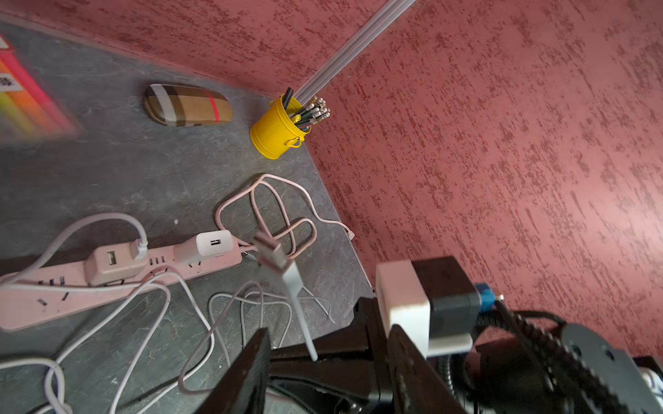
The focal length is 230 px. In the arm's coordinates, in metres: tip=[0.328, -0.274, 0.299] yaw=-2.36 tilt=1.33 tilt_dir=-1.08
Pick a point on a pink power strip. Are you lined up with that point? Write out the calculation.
Pink power strip: at (54, 305)
Spot straight below the gripper: (120, 390)
Offset right in the picture ~ -0.082 m
Offset up in the picture ~ 0.053 m
Picture right, in the arm's axes = (cos(yaw), sin(yaw)) = (cos(-2.36), sin(-2.36)) = (-0.710, -0.704)
Picture up, in the arm's axes = (-sin(yaw), cos(yaw)) = (0.704, -0.710)
Move = offset right * picture right + offset up * picture up = -0.082 * (-0.710, -0.704) + 0.053 * (0.704, -0.710) = (0.096, 0.020) m
Target = tip + move = (0.328, -0.274) + (0.096, 0.020) = (0.424, -0.254) m
Distance to move = sqrt(0.096**2 + 0.020**2) = 0.098 m
Lined up (within 0.02 m)? 0.098 >= 0.02, so no
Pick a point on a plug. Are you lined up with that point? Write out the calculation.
Plug: at (208, 245)
Spot straight below the gripper: (120, 390)
Offset right in the picture ~ 0.007 m
Offset up in the picture ~ 0.130 m
Picture right, in the arm's axes = (cos(yaw), sin(yaw)) = (cos(-2.36), sin(-2.36)) = (-0.710, -0.704)
Picture up, in the arm's axes = (-sin(yaw), cos(yaw)) = (0.704, -0.710)
Move = offset right * picture right + offset up * picture up = 0.007 * (-0.710, -0.704) + 0.130 * (0.704, -0.710) = (0.087, -0.097) m
Target = tip + move = (0.328, -0.274) + (0.087, -0.097) = (0.415, -0.371) m
Distance to move = sqrt(0.087**2 + (-0.097)**2) = 0.130 m
Lined up (within 0.02 m)? 0.130 >= 0.02, so no
